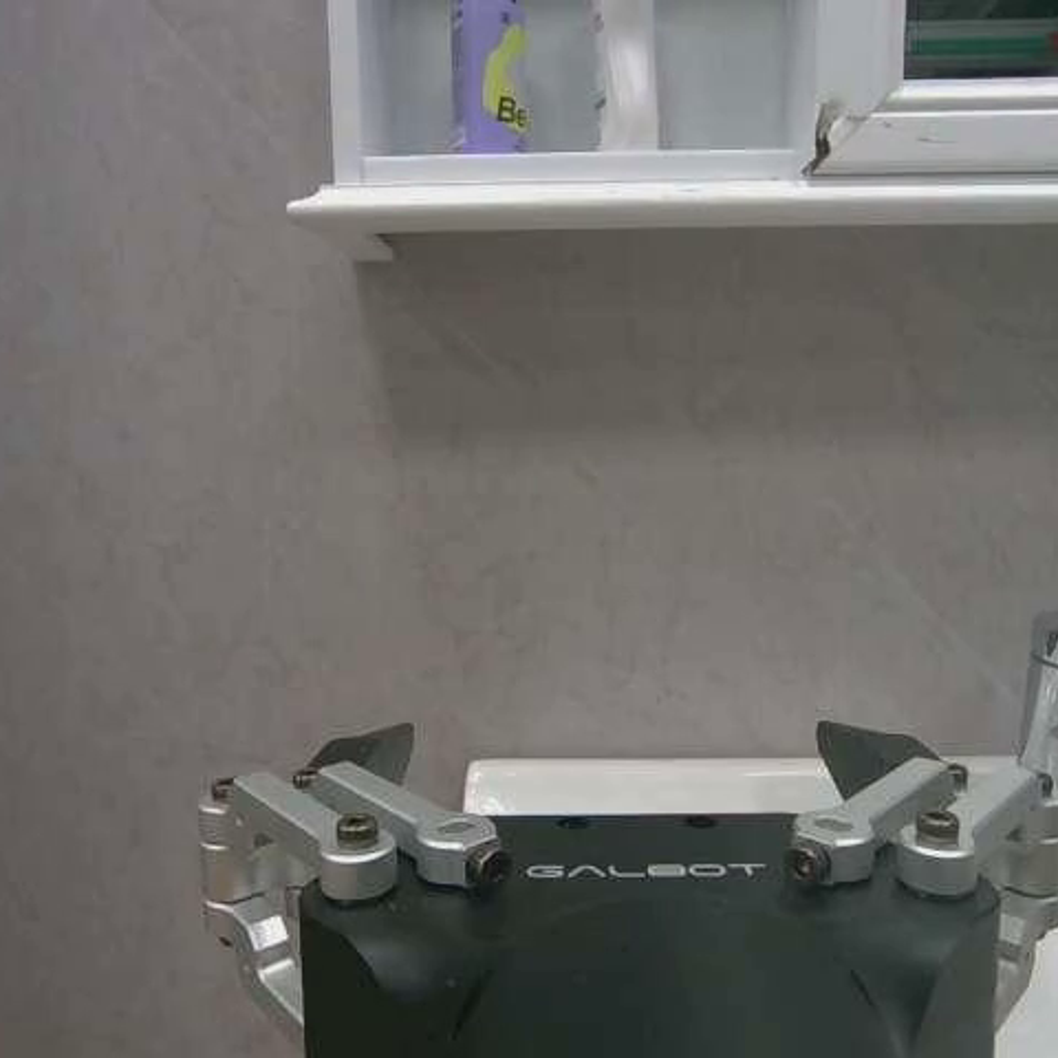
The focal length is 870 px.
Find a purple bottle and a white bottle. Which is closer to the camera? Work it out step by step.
Purple bottle: at (477, 34), depth ≈ 50.5 cm
White bottle: at (635, 67), depth ≈ 55.7 cm
Depths: 50.5 < 55.7
Closer: purple bottle
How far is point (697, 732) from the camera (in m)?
0.653
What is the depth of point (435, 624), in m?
0.649
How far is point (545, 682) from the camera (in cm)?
65.2
